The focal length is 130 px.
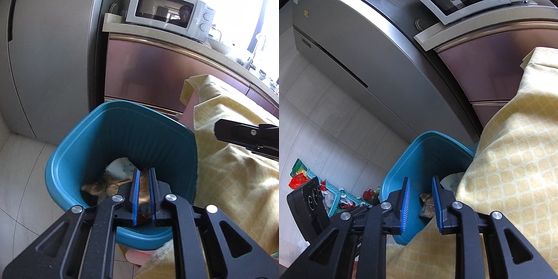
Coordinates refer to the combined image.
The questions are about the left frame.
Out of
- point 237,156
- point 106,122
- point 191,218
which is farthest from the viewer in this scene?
point 106,122

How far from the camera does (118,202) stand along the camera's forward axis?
7.6 cm

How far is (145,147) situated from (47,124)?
2.354 feet

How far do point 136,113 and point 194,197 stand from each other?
0.553 ft

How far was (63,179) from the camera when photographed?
15.6cm

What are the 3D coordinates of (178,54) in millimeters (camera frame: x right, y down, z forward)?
(155, -342, 438)

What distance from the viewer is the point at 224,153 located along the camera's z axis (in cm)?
13.4

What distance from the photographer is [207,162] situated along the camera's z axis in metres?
0.147

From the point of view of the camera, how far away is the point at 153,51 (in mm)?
442

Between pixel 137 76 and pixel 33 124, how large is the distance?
757mm

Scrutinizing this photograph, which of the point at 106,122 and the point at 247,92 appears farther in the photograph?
the point at 247,92

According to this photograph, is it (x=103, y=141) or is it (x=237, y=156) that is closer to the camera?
(x=237, y=156)

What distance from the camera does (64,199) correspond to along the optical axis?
11.4cm

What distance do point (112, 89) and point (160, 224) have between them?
627 millimetres

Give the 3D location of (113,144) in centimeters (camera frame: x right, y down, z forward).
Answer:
(-5.6, 1.0, 28.2)

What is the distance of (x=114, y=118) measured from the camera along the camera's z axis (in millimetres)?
243

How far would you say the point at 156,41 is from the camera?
1.346 feet

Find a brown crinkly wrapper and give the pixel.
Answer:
(145, 204)

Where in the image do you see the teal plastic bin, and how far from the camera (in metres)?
(73, 156), 0.188 metres
